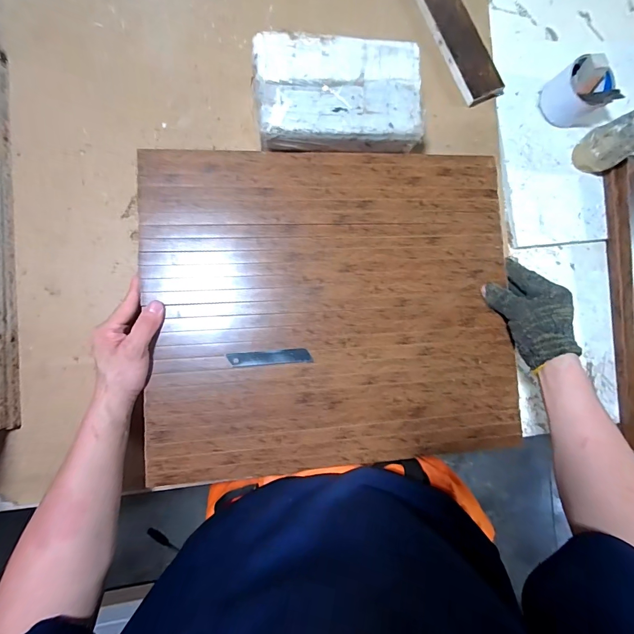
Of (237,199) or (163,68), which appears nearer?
(237,199)

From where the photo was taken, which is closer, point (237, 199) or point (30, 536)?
point (30, 536)

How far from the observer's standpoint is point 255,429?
405 mm

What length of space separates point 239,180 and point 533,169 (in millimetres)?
458

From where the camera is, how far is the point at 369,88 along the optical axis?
0.407 m

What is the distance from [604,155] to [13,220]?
81.5cm

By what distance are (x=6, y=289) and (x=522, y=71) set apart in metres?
0.806

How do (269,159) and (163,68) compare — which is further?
(163,68)

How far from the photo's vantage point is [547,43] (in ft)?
1.858

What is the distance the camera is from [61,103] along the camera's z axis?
0.443m

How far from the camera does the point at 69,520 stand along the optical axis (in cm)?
32.3

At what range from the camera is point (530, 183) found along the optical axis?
0.535 m

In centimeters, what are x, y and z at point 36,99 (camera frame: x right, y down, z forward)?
(-36.1, -28.1, 44.2)

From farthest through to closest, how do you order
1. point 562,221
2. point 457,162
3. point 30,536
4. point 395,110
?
point 562,221 → point 457,162 → point 395,110 → point 30,536

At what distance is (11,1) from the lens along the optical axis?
43.9 cm

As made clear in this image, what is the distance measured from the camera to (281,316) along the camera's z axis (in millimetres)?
416

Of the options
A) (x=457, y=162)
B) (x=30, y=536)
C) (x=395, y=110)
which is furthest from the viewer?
(x=457, y=162)

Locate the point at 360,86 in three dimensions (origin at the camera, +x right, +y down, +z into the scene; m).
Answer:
(0.051, -0.276, 0.404)

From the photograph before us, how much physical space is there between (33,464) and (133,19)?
594 mm

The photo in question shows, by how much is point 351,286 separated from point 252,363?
0.505 feet

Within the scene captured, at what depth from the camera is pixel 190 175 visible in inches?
16.24

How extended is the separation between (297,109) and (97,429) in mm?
411

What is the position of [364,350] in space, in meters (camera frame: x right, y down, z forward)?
(0.059, 0.042, 0.428)
